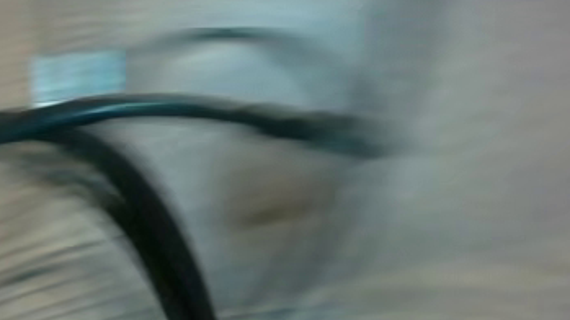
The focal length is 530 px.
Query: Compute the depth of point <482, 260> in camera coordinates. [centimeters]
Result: 24.6
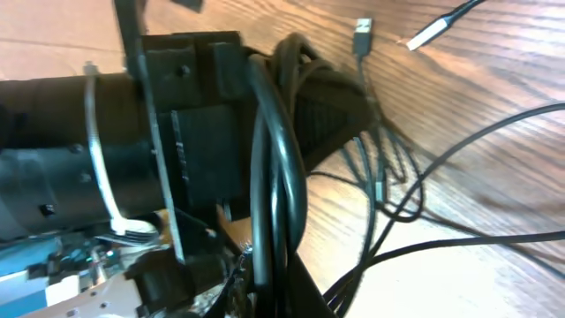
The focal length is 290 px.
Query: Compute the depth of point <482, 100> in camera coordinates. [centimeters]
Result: 20.6
